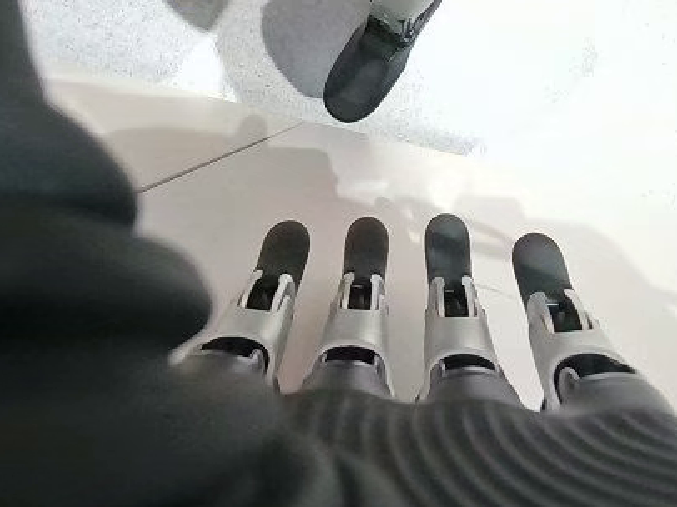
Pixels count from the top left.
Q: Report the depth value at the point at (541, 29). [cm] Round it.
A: Roughly 50 cm
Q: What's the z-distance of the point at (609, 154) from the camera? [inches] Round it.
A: Roughly 21 in
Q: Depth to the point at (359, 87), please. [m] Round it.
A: Roughly 0.51 m
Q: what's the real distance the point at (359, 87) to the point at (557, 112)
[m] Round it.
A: Roughly 0.22 m
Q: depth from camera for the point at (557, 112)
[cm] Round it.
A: Roughly 52 cm
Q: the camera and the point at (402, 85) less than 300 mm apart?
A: No
